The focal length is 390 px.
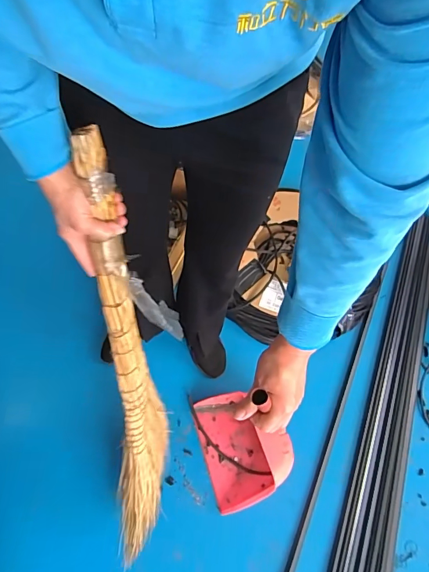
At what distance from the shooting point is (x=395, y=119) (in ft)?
0.863

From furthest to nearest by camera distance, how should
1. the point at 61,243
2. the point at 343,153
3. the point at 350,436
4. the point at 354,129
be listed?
the point at 61,243, the point at 350,436, the point at 343,153, the point at 354,129

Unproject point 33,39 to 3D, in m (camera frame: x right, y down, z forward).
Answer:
(-0.132, -0.179, 0.279)

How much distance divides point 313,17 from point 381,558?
1111 millimetres

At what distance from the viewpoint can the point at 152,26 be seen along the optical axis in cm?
23.9

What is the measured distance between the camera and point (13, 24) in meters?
0.272

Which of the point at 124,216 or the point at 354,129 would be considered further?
the point at 124,216

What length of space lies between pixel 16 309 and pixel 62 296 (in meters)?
0.295

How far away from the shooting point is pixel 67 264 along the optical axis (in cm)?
210.5

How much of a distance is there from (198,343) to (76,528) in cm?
58.8

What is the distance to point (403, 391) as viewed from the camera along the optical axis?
1.126 metres

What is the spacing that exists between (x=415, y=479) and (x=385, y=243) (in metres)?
0.922

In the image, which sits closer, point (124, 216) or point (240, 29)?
point (240, 29)

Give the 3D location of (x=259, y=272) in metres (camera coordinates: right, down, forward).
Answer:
(0.136, -0.043, 1.217)

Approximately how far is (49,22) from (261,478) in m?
1.008

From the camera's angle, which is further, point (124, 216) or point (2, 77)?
point (124, 216)

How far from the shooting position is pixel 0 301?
2.182 meters

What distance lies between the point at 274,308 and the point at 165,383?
378mm

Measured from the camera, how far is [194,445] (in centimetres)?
104.5

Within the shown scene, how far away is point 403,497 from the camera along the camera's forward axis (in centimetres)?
100.7

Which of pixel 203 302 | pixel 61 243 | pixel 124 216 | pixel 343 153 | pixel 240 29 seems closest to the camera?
pixel 240 29

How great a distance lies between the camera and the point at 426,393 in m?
1.134

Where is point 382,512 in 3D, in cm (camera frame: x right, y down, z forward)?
(40.9, 55.1, 98.7)
